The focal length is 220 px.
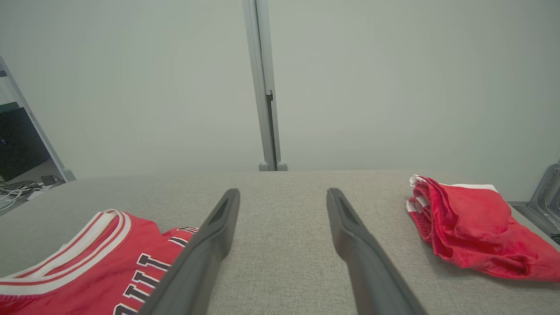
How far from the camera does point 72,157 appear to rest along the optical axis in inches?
38.38

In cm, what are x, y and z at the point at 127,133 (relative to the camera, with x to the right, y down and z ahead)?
(-61.9, -16.8, 87.8)

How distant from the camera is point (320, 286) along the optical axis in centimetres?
24.5

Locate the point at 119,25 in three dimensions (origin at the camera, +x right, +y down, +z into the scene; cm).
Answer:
(-52.2, -49.1, 68.7)

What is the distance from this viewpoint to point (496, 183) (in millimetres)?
747

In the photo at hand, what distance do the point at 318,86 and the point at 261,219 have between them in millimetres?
521

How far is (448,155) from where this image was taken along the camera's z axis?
2.394 ft

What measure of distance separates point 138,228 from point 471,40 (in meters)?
0.904

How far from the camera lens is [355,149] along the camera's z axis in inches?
30.48

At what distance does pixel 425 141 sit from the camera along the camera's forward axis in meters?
0.721

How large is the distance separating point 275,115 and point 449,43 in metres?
0.547

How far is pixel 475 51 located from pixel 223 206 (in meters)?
0.840

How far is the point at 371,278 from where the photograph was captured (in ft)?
0.216

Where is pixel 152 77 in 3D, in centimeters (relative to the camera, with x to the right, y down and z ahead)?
(-44.4, -34.4, 75.4)

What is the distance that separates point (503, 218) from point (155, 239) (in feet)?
1.558

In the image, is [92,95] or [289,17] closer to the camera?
[289,17]

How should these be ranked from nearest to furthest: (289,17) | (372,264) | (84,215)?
1. (372,264)
2. (84,215)
3. (289,17)

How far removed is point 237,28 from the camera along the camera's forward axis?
652 mm

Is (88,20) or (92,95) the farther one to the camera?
(92,95)

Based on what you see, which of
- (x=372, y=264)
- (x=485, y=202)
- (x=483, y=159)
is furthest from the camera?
(x=483, y=159)

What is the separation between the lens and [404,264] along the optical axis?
0.263 meters

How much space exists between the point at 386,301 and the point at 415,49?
0.765 m

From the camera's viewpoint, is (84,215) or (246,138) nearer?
(84,215)
